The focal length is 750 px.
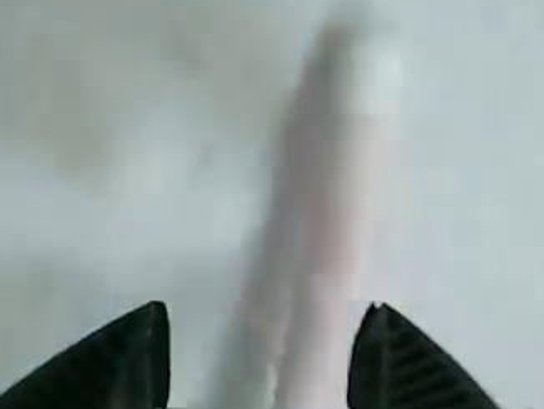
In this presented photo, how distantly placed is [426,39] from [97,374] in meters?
0.095

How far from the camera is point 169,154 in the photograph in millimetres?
160

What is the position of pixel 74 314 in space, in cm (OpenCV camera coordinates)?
(-4.6, 2.5, 17.0)

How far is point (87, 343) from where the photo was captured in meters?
0.118

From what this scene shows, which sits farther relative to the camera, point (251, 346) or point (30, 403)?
point (251, 346)

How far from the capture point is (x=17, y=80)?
15.0cm

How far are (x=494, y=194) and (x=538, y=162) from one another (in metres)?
0.011

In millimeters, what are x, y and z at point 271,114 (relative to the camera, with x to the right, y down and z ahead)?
(0, -19, 160)

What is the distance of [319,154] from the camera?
16.4 cm

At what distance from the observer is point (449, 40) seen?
0.522 ft

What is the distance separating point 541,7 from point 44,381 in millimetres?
121

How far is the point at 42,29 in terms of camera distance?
0.147 metres

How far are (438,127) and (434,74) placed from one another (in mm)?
12

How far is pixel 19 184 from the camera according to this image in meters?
0.157

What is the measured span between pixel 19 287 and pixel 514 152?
0.372ft

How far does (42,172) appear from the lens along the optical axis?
0.516ft

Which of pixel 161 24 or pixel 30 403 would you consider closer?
pixel 30 403

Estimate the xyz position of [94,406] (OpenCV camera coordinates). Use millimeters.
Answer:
(-25, 29, 105)

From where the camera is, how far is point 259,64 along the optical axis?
156 millimetres

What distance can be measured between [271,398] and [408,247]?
50 millimetres
